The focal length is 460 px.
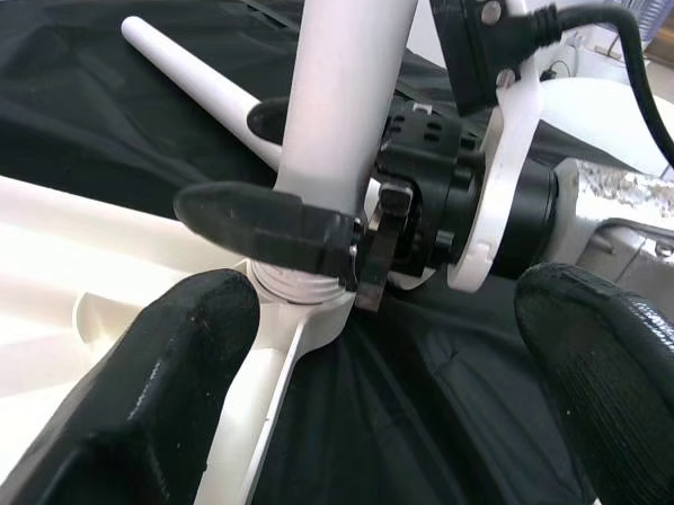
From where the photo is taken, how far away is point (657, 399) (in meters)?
0.059

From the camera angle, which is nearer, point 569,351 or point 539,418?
point 569,351

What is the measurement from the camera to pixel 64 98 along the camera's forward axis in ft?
1.121

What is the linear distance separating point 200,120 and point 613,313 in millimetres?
335

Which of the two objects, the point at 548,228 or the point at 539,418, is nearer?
the point at 548,228

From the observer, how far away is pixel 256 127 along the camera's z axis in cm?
21.8

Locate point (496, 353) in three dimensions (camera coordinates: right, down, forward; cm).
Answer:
(8.2, 5.2, 23.3)

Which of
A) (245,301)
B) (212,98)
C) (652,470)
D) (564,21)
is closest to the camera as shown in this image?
(652,470)

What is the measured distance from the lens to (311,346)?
0.668ft

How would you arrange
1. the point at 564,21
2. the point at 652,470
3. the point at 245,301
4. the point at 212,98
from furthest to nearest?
the point at 212,98 → the point at 564,21 → the point at 245,301 → the point at 652,470

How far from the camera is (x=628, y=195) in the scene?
0.486ft

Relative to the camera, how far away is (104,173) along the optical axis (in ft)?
0.928

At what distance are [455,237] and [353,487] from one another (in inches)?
4.17

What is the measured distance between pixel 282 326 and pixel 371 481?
0.071m

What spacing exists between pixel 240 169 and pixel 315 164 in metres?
0.171

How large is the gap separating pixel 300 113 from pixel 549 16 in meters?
0.077

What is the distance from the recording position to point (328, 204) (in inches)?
6.21

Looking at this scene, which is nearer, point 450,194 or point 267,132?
point 450,194

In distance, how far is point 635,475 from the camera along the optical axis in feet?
0.204

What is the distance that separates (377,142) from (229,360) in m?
0.094

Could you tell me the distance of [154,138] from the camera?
32.3 centimetres

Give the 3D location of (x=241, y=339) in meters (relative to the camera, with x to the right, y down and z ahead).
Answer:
(-0.019, 0.018, 0.092)

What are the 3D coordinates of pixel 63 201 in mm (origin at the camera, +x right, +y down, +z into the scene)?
(-124, -23, 209)
